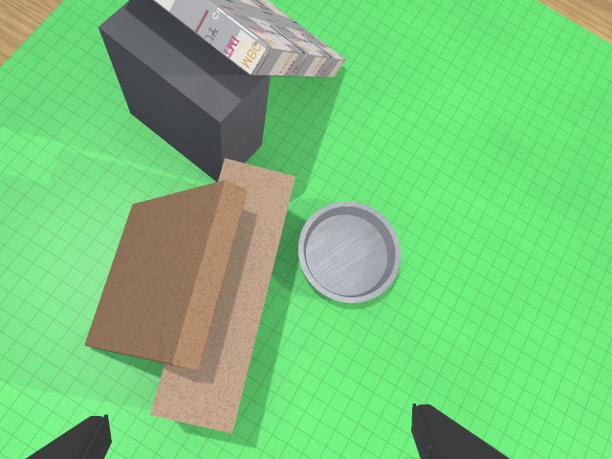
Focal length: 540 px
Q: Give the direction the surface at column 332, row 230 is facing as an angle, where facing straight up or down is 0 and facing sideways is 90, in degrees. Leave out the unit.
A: 0
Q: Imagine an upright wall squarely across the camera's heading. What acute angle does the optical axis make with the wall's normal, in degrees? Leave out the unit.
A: 72
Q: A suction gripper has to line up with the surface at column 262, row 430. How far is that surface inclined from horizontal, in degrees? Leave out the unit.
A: 0
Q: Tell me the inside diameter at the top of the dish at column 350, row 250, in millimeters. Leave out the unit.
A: 51
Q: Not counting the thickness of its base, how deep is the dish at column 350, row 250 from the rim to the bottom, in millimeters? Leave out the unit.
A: 8
